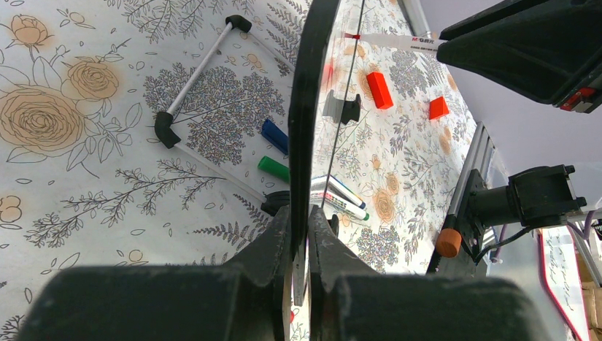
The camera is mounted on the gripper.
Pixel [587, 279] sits 47.5in from the camera.
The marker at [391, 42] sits 9.2in from the camera.
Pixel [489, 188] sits 25.9in from the camera.
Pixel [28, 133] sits 6.7in from the camera.
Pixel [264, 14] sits 13.0in from the camera.
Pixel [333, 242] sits 3.8in from the camera.
